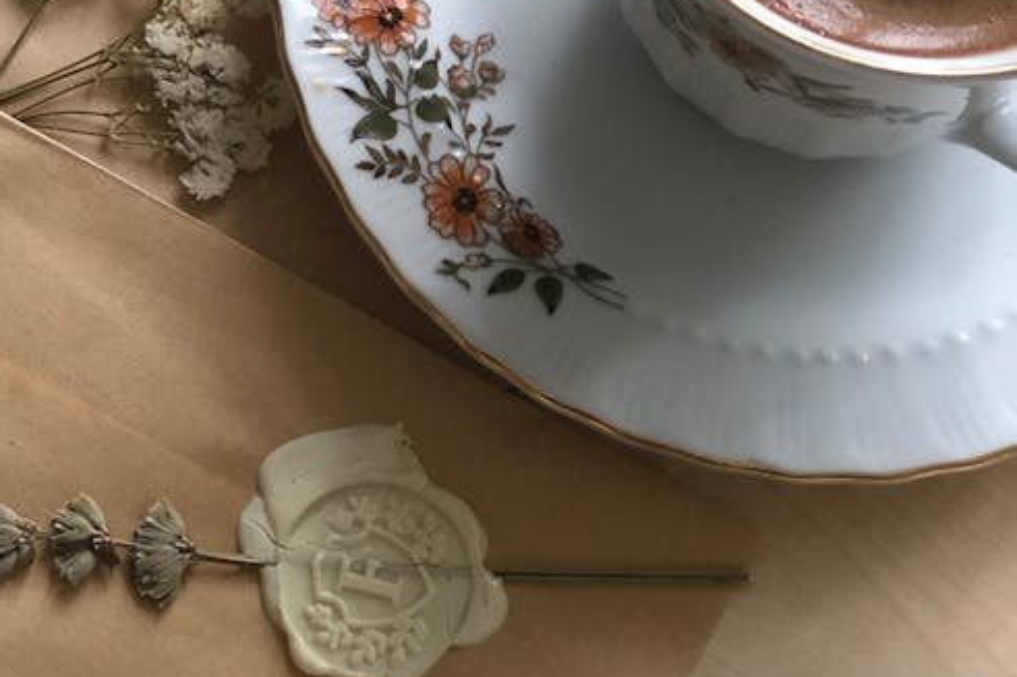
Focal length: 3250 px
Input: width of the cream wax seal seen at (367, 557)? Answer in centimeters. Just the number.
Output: 3.7
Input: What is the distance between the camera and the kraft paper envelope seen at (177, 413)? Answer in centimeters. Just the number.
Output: 46.3
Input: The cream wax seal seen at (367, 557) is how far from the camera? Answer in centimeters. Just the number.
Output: 45.8
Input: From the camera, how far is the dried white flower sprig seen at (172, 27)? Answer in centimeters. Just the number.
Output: 47.2
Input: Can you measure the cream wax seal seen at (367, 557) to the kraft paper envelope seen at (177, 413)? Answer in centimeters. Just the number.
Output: 3.4
